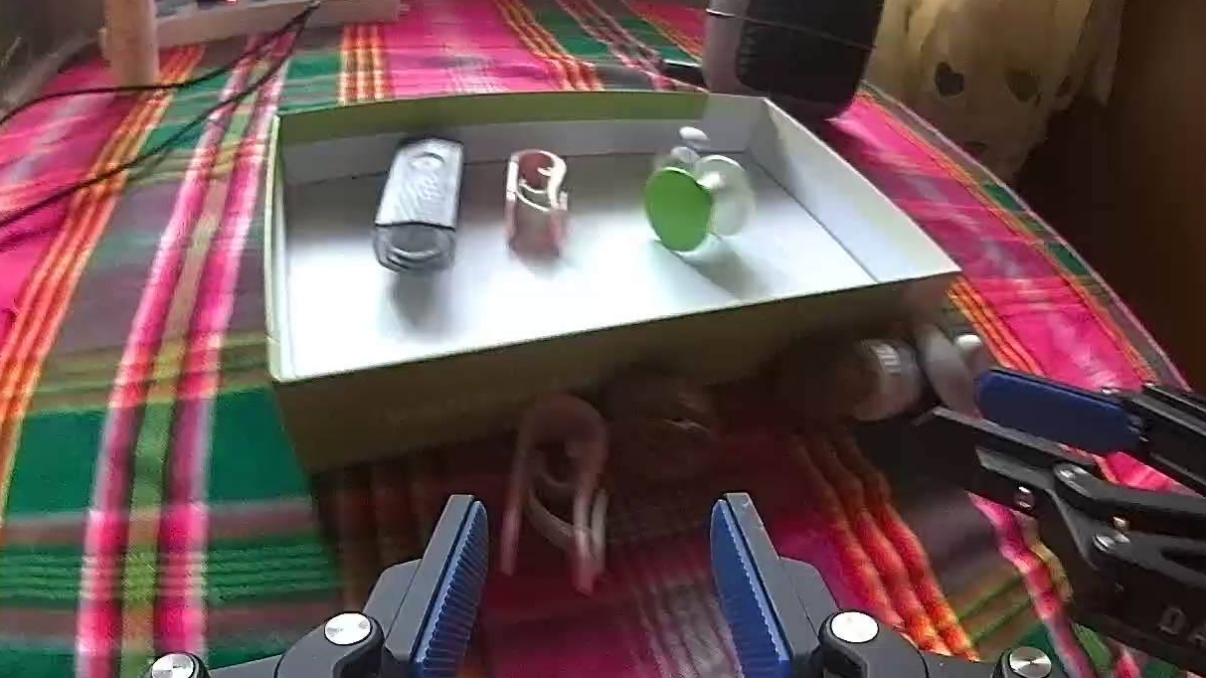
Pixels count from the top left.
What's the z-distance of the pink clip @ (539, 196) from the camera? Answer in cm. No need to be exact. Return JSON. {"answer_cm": 23}
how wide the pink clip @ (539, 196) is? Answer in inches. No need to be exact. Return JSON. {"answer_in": 1}
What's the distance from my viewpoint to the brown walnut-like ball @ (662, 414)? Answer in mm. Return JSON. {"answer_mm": 150}
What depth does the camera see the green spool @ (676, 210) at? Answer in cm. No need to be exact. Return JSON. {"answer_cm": 23}
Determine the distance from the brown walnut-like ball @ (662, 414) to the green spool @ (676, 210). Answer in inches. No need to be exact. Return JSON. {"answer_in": 4}
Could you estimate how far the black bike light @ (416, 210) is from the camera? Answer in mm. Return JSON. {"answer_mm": 190}
